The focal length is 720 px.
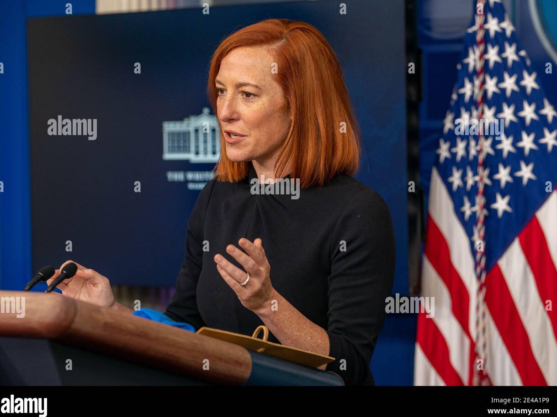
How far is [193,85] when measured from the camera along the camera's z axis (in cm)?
333

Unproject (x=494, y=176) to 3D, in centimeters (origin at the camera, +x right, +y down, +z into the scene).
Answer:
(90, -13, 301)

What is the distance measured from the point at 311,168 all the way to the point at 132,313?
57cm

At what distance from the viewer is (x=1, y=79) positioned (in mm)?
3954

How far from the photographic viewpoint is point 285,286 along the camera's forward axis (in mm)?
1587

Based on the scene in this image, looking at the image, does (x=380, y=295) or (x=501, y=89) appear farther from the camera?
(x=501, y=89)

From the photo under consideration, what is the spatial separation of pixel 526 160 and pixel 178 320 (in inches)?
71.4

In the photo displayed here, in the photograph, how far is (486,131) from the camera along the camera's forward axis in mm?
3004

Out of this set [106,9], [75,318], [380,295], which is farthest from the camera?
[106,9]

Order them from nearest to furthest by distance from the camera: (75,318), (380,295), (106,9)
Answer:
(75,318) → (380,295) → (106,9)

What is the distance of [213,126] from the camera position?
326 cm

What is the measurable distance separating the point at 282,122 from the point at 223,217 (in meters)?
0.29

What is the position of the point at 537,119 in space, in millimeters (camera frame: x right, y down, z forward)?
(1061, -367, 2960)

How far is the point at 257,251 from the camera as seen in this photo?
1.15 metres

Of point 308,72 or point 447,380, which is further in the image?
point 447,380

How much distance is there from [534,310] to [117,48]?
7.28 ft

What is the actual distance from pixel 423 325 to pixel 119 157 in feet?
5.32

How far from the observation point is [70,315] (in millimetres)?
767

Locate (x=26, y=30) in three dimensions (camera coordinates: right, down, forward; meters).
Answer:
(-1.35, -0.95, 3.84)

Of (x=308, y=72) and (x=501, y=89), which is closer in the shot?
(x=308, y=72)

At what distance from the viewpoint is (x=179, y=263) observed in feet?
11.0

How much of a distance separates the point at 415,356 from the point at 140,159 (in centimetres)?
156
